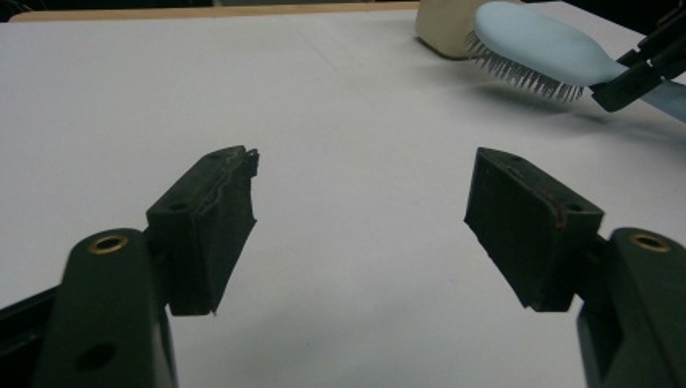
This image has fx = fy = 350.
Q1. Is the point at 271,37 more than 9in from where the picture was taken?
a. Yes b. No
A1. a

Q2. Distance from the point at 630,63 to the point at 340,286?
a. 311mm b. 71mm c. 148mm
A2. a

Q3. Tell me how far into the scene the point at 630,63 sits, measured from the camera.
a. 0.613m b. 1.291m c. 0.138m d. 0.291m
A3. d

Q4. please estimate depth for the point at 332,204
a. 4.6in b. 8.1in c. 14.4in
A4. b

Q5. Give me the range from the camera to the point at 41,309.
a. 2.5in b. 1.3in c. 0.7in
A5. a

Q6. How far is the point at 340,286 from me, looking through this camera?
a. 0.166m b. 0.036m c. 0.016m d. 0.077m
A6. a

